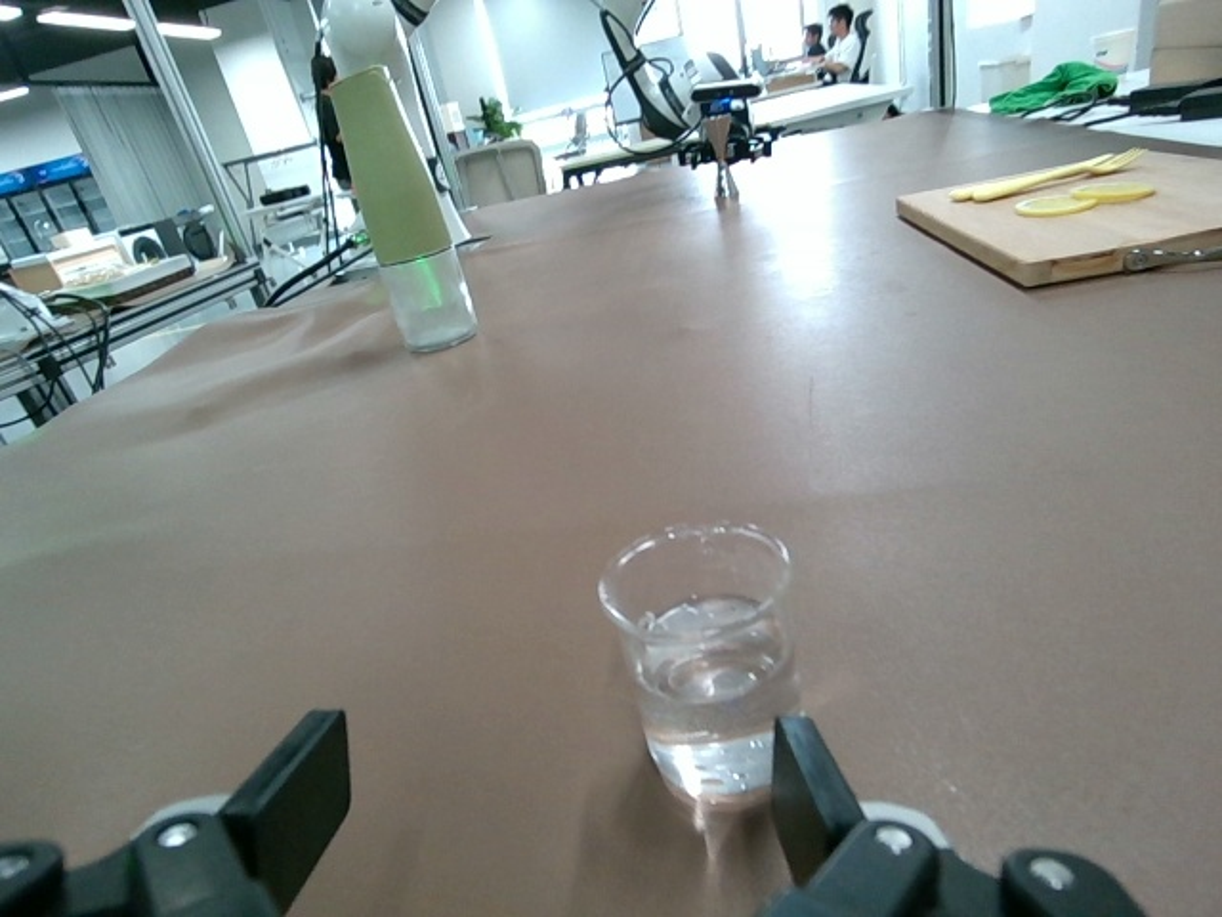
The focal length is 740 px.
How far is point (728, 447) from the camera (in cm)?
37.5
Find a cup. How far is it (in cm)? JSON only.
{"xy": [694, 593], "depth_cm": 26.4}
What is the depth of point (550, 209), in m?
1.505
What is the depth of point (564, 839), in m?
0.190
